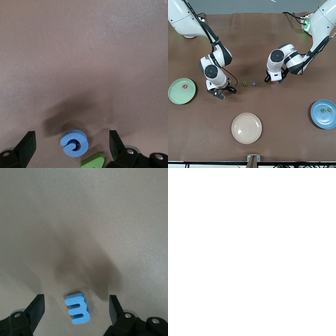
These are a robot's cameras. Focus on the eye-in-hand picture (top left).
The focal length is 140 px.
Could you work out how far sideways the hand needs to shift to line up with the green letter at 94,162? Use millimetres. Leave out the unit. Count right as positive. +26
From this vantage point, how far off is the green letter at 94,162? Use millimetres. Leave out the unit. 159
